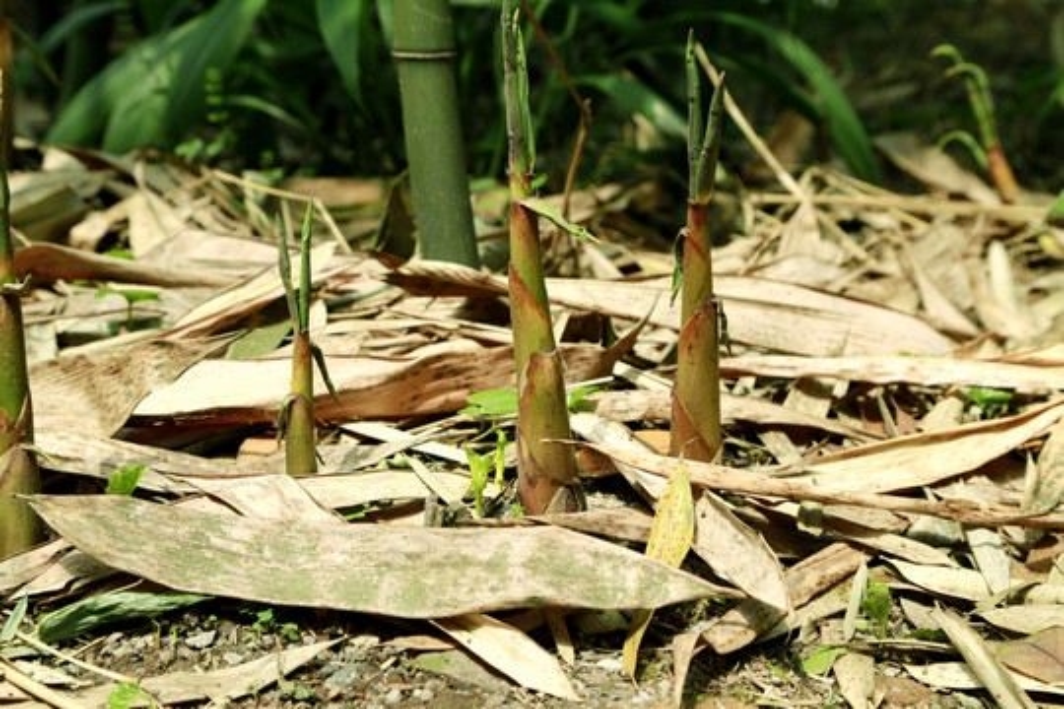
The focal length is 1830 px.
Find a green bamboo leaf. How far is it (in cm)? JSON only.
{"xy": [111, 611], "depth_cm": 79.8}
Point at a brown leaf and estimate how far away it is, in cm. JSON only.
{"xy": [363, 560], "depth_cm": 79.5}
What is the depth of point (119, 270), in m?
1.09
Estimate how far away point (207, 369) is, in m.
0.95
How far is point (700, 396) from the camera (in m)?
0.85
